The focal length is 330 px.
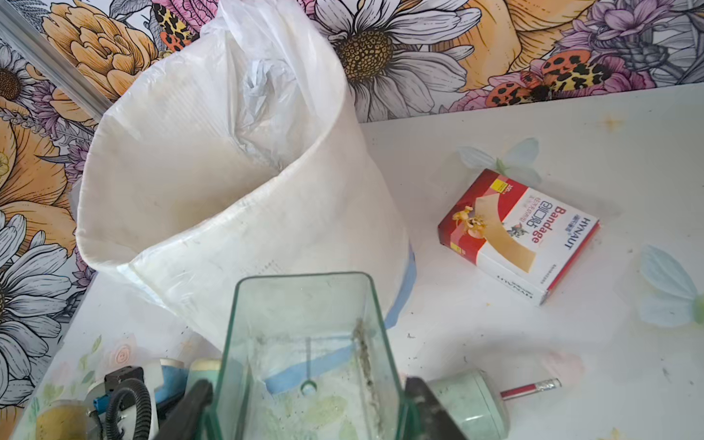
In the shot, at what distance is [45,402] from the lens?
0.524 metres

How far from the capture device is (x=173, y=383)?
410 mm

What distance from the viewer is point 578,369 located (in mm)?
382

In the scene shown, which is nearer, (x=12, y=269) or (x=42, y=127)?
(x=12, y=269)

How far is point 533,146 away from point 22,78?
0.921 meters

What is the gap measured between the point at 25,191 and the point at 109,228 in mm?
538

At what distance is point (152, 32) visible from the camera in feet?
1.756

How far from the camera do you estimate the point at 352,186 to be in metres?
0.242

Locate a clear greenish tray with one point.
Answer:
(304, 370)

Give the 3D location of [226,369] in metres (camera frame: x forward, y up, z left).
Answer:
(0.090, -0.039, 0.036)

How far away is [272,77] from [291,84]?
0.95 inches

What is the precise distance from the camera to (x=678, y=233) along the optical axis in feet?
1.374

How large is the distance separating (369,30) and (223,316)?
43.7 centimetres

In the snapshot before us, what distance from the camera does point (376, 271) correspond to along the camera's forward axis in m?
0.296

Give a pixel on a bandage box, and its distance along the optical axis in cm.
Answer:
(516, 234), 41.6 cm

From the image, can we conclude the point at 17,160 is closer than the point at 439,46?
No

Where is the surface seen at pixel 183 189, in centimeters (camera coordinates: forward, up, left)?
(38.0, 3.5, 21.1)

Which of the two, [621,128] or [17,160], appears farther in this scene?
[17,160]

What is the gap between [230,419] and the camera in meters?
0.083
